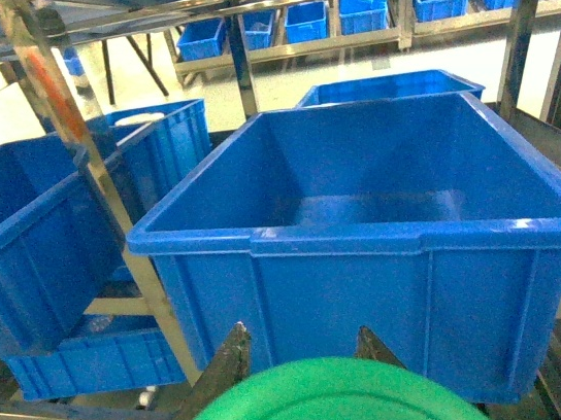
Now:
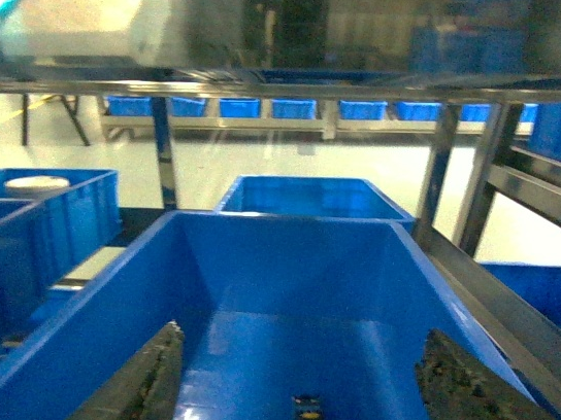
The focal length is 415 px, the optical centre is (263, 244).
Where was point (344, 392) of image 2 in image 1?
hidden
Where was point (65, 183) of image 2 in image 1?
[162, 116]
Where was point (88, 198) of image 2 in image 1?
[183, 123]
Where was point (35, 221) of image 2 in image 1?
[150, 139]
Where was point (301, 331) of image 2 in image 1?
[381, 204]
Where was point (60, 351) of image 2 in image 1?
[197, 196]
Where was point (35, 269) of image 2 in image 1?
[155, 179]
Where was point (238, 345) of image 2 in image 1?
[327, 218]
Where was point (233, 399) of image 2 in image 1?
hidden
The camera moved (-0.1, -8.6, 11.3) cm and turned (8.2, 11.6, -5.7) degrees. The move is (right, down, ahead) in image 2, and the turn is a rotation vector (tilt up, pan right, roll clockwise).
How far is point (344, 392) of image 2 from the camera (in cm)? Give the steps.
In image 1: hidden, so can't triangulate
Depth ~ 51.6 cm
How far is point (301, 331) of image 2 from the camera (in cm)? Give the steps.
In image 1: (381, 204)
Lens distortion: small
Corrected for the turn = (381, 204) rotated by (-8.2, -11.6, 5.7) degrees = (294, 271)
Shift in y = 271 - 331 = -60 px
Pixels from centre = 271 - 244 = 27 px
Depth = (focal length * move down - pixels from centre * move ahead) / shift = (415 * (-8.6) - 27 * 11.3) / (-60) = (-3569 - 305.1) / (-60) = -3874.1 / (-60) = 64.6 cm
